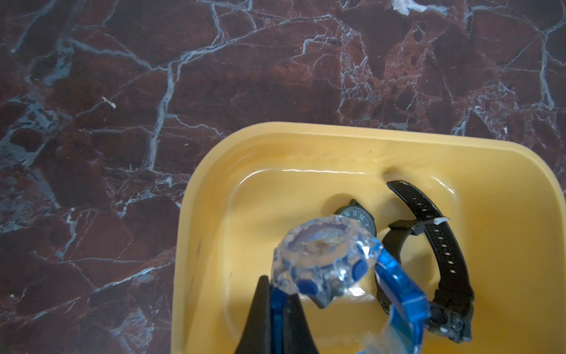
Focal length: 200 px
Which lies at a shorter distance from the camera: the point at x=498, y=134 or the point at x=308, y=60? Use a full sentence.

Looking at the point at x=498, y=134 and the point at x=308, y=60, what sits nearer the lens is the point at x=308, y=60.

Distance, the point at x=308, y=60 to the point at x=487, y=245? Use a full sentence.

Between the point at x=308, y=60 and the point at x=487, y=245, the distance is 0.206 m.

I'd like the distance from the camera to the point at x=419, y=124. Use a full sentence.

The depth of the point at x=419, y=124 is 0.195 m.

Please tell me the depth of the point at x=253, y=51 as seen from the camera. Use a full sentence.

The z-distance from the camera to the point at x=253, y=51 is 0.173 m.

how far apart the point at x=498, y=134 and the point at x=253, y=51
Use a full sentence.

Measured point to point, the point at x=498, y=134 and the point at x=253, y=51 are 0.264 m apart.

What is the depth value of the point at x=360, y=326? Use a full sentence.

The depth at the point at x=360, y=326 is 0.169 m.

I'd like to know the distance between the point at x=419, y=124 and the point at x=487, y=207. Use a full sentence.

The 3D distance between the point at x=419, y=124 and the point at x=487, y=207 comes to 0.085 m.

